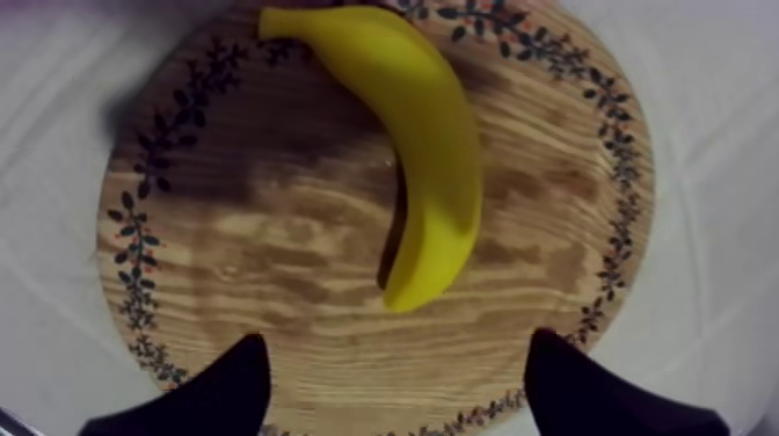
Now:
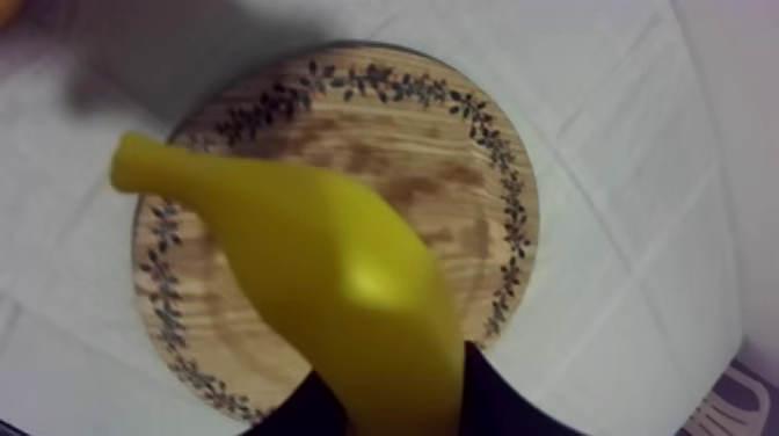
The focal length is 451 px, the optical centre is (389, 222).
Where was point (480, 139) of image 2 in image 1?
[609, 142]
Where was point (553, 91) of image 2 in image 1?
[695, 104]
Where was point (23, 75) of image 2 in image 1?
out of view
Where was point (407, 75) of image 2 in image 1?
[543, 30]
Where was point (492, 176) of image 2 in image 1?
[608, 193]
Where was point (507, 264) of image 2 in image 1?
[590, 306]
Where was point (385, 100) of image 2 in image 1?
[507, 54]
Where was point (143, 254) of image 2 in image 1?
[115, 197]
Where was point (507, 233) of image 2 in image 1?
[603, 268]
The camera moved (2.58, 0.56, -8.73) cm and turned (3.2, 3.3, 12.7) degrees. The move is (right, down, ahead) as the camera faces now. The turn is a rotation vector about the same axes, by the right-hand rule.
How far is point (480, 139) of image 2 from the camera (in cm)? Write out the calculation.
Match in image 1: (609, 142)
Lens distortion: too large to triangulate
Estimated depth ≈ 29.7 cm
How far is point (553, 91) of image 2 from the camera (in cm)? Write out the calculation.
Match in image 1: (695, 104)
Lens distortion: too large to triangulate
Estimated depth ≈ 31.5 cm
